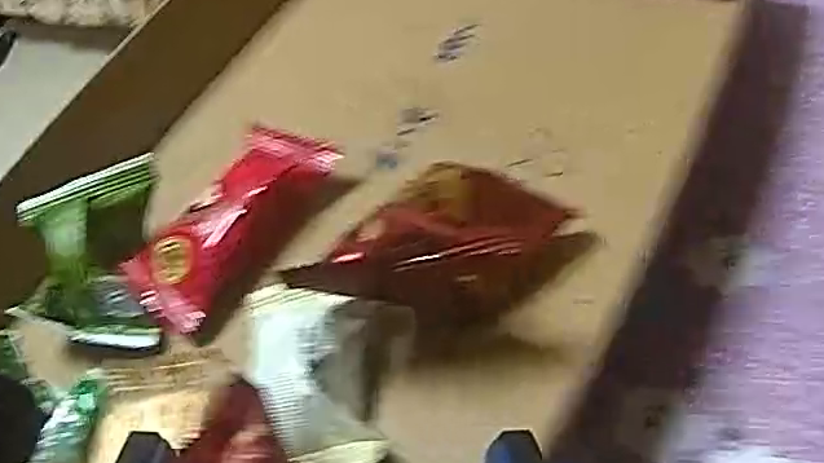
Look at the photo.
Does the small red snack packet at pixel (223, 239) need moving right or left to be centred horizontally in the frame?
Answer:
right
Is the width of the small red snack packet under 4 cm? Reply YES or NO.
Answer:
YES
